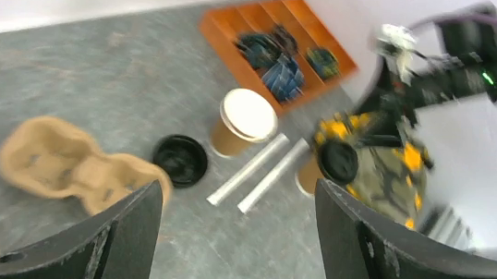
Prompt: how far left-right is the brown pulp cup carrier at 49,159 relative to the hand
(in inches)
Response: 10.4 in to the left.

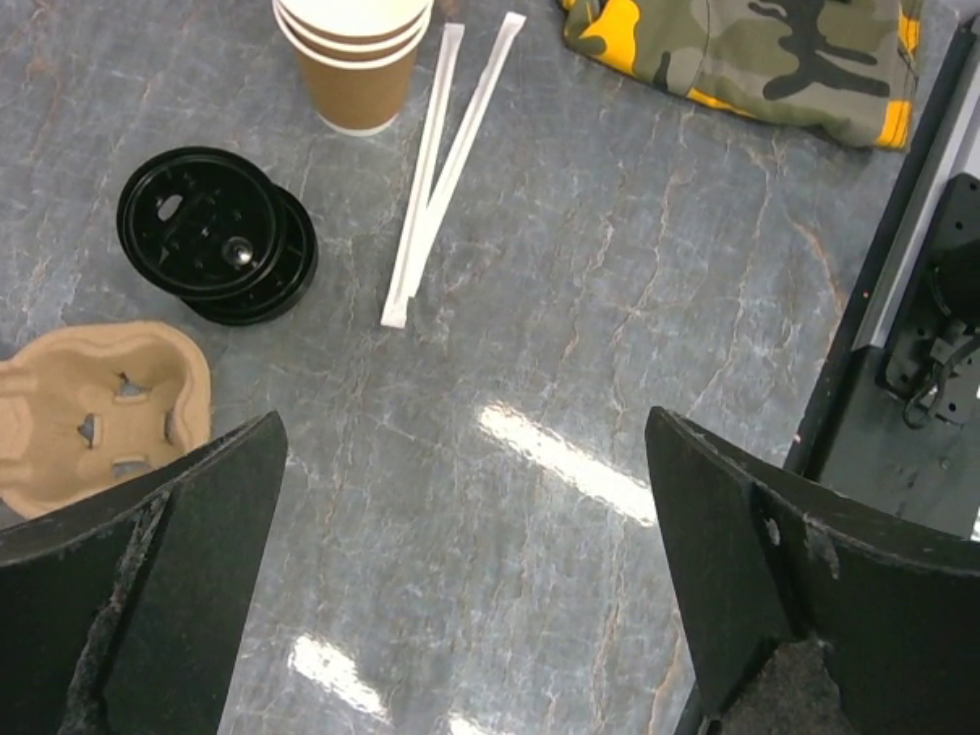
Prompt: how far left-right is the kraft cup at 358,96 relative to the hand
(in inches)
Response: 2.6 in to the left.

